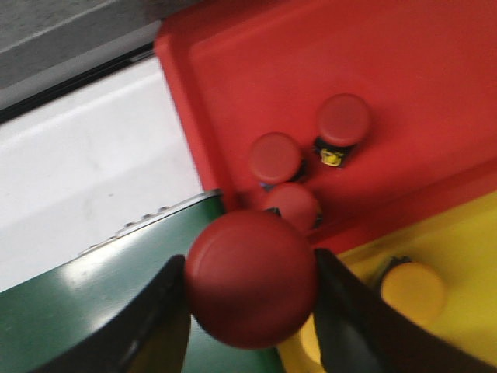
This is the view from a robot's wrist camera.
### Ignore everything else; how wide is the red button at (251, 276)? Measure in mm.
34 millimetres

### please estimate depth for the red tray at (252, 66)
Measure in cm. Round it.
37 centimetres

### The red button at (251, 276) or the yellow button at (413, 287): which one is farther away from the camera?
The yellow button

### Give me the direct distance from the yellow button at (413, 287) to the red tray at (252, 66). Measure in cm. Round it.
24 centimetres

